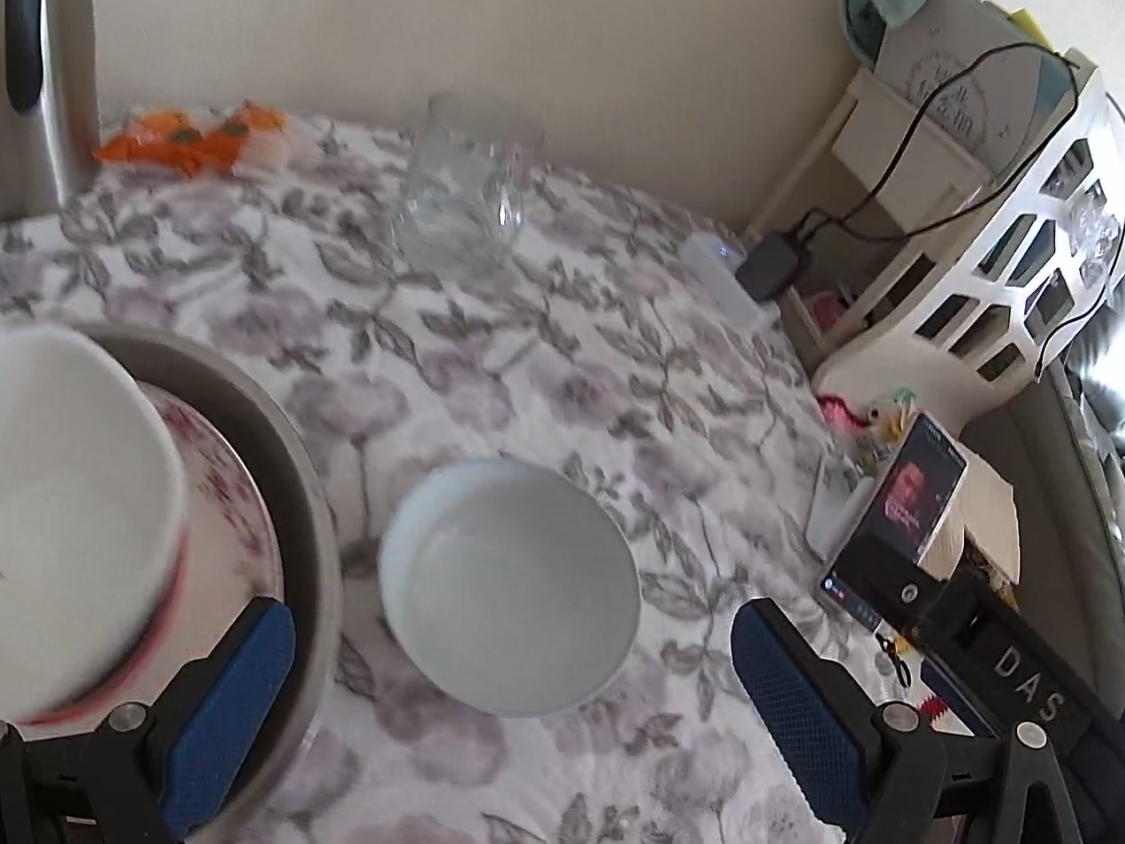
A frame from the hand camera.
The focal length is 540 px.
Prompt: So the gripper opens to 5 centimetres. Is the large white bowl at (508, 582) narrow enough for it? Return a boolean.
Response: false

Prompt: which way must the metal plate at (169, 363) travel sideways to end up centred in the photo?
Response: right

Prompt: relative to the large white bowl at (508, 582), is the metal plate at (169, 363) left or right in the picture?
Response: left

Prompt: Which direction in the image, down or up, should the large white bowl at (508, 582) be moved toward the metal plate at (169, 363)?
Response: up

